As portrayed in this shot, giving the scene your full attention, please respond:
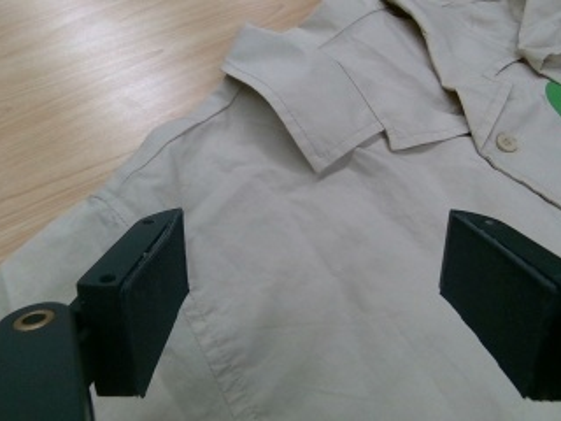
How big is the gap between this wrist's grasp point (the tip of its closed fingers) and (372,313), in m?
0.047

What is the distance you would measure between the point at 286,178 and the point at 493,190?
0.093 metres

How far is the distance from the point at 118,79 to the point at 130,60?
0.020m

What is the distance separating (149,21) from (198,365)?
0.753ft

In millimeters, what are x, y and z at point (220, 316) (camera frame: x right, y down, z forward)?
(-22, 38, 137)

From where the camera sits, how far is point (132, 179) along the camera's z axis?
160 mm

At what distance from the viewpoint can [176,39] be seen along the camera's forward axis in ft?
0.803

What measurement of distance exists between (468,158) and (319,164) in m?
0.073

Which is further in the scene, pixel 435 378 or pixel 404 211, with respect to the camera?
pixel 404 211

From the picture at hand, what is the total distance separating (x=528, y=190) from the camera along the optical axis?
6.71 inches

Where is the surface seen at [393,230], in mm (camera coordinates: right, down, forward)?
(48, 9, 162)

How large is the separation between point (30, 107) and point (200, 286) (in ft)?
0.480

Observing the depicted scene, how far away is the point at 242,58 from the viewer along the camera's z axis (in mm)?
201

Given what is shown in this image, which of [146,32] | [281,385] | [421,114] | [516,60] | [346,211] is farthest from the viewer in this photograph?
[146,32]

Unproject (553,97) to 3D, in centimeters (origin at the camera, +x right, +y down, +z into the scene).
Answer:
(14.8, -6.2, 20.5)

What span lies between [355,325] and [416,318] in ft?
0.076

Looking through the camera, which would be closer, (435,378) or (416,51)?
(435,378)

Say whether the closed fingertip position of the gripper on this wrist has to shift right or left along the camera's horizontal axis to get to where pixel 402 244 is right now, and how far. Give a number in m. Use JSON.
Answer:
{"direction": "right", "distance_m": 0.041}

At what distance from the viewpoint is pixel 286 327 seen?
136mm

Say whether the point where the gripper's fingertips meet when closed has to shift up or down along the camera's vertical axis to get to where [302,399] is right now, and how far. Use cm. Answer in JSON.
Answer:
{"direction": "down", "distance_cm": 5.3}

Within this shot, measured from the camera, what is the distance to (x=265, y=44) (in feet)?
0.653

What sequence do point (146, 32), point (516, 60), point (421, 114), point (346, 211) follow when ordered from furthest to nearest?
point (146, 32)
point (516, 60)
point (421, 114)
point (346, 211)

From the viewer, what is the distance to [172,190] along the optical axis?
0.531 feet

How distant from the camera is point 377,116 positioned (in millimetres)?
185

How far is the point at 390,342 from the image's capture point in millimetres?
133

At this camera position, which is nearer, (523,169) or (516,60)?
(523,169)

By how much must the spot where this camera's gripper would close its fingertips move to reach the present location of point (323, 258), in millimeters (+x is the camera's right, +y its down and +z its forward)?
(8, 12, 40)
